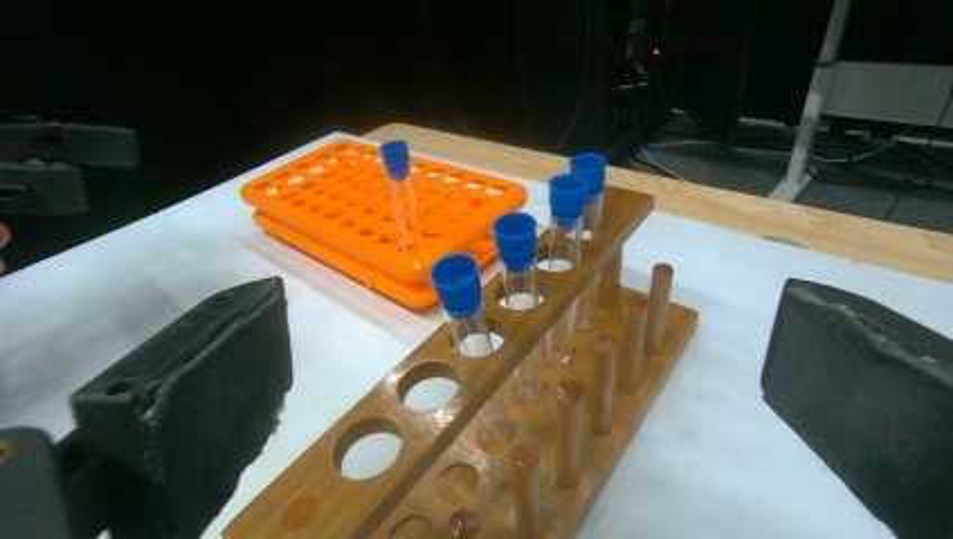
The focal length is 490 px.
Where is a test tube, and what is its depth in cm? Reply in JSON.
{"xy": [394, 153], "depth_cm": 27.7}
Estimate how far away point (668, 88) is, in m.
1.992
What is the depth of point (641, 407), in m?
0.240
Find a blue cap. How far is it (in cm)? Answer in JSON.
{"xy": [513, 227], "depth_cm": 18.7}
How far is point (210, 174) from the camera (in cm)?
106.5
